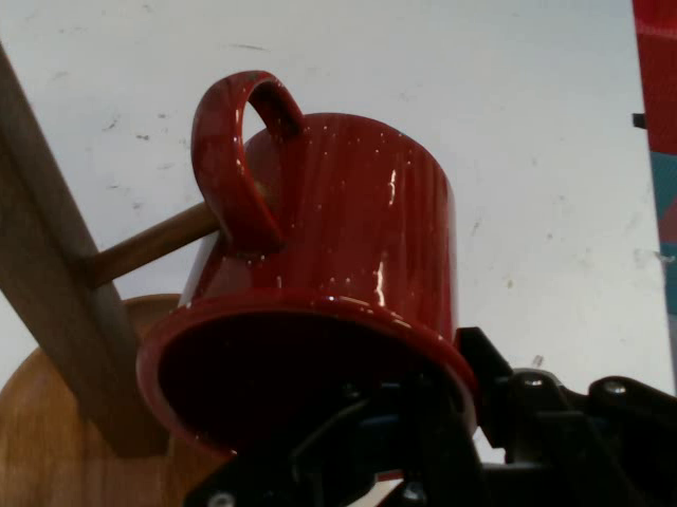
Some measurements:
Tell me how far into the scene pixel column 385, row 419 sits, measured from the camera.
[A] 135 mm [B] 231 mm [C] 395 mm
A
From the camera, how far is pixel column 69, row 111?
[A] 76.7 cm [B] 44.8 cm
B
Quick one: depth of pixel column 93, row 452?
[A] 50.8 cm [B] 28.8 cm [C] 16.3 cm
B
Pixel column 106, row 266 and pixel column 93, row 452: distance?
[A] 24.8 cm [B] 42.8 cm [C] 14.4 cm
C
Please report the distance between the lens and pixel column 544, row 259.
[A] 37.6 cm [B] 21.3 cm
A
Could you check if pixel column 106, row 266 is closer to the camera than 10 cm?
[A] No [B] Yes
A
